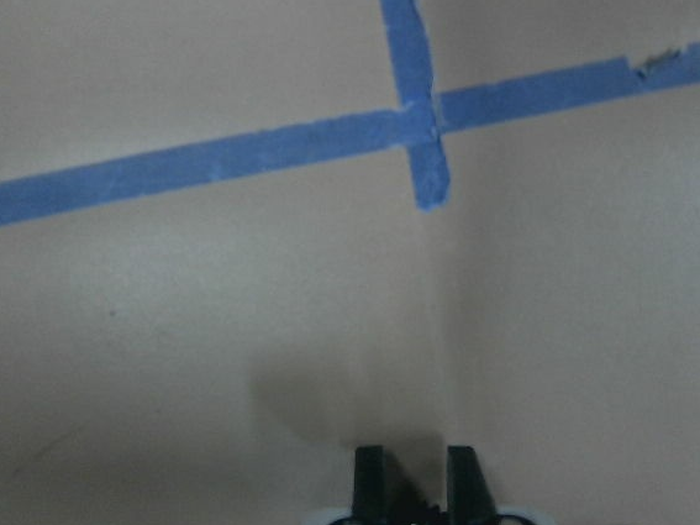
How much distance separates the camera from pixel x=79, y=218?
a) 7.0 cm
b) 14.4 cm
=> b)
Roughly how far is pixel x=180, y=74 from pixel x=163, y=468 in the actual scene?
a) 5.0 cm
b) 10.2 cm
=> b)
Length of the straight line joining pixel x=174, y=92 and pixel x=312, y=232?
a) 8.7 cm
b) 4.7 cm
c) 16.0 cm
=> b)
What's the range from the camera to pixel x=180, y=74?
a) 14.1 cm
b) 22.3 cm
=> a)
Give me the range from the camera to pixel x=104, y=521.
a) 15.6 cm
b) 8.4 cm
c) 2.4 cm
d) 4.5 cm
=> a)
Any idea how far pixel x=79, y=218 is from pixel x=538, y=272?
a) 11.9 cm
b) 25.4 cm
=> a)
